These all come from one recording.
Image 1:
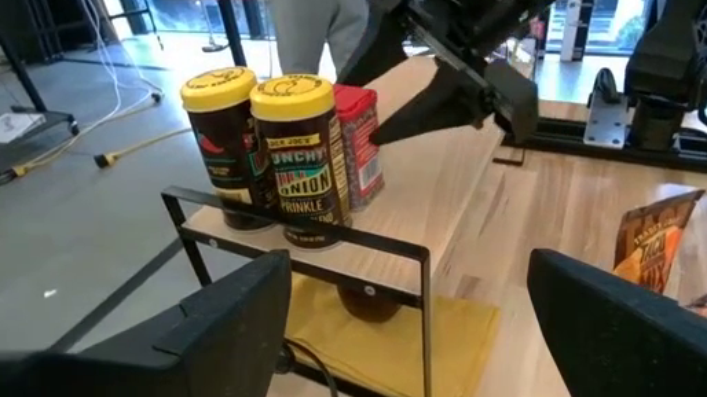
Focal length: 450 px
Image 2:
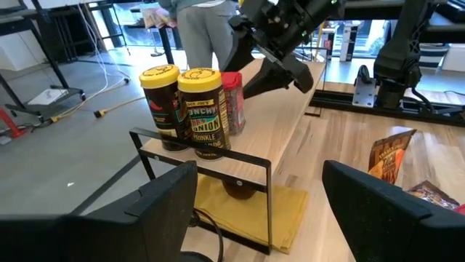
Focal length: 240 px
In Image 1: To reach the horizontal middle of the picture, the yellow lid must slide right.
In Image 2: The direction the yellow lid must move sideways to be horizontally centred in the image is right.
